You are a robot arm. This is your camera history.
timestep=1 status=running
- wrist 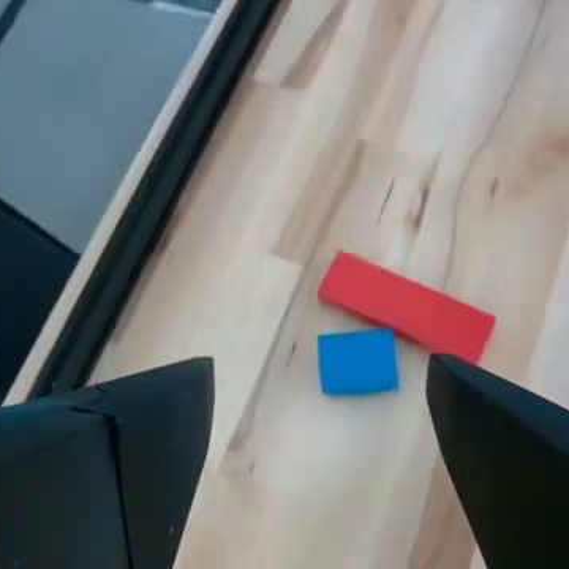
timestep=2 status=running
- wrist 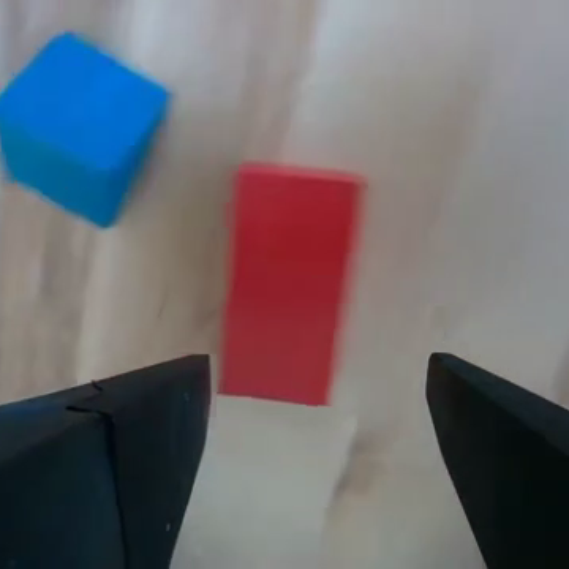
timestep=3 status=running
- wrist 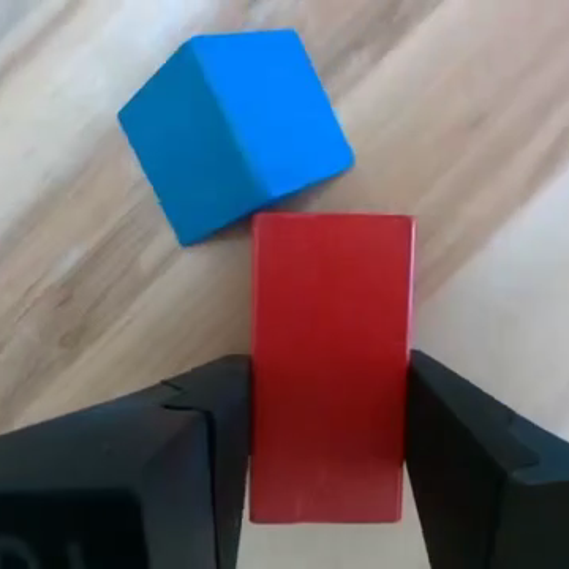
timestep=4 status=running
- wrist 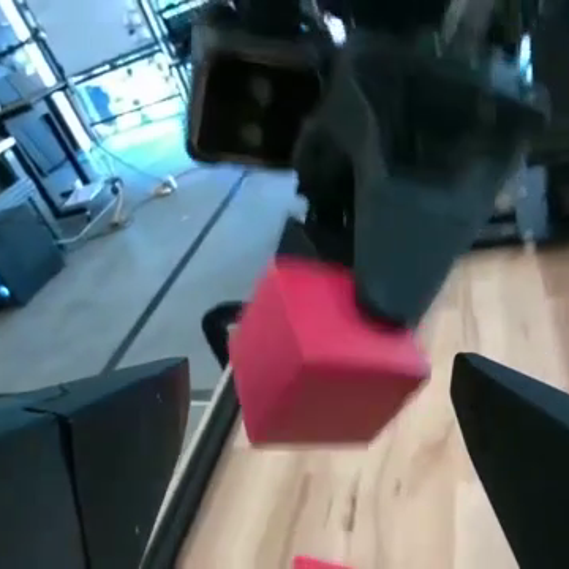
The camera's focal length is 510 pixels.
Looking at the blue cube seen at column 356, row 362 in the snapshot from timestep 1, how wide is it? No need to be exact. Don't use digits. four centimetres
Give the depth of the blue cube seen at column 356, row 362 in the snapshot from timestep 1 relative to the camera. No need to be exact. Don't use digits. twenty-six centimetres
